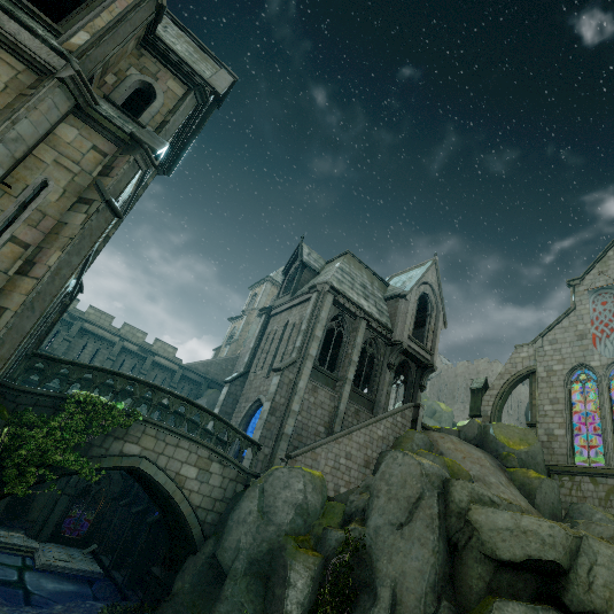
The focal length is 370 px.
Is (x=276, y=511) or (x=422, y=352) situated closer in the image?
(x=276, y=511)

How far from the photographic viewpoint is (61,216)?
34.1ft

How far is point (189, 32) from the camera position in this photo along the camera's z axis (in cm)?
1886

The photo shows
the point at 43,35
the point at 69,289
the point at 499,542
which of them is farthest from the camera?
the point at 69,289

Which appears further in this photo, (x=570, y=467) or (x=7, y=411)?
(x=570, y=467)

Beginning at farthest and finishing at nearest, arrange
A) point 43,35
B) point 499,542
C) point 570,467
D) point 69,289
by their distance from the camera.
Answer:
point 570,467
point 69,289
point 43,35
point 499,542

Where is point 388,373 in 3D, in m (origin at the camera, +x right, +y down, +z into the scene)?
(5.83, 4.81, 25.55)

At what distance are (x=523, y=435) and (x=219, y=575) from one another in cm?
1973

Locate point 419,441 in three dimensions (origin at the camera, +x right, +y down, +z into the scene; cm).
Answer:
(642, 768, 2013)

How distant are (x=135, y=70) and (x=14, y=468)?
46.1 ft

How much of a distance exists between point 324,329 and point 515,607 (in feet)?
52.6

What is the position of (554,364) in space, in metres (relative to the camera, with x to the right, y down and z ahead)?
(17.81, 4.18, 25.22)

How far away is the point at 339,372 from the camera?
918 inches

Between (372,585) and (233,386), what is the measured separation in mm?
16789

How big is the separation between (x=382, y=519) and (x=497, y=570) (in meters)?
3.56

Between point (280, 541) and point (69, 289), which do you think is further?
point (69, 289)

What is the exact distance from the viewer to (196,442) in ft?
45.6

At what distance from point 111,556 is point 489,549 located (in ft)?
72.9

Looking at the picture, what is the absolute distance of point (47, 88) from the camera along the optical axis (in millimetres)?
10310

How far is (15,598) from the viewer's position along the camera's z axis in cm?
1468

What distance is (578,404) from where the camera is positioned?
91.5 ft

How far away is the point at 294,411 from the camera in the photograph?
19.7 metres

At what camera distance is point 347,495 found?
46.2 ft
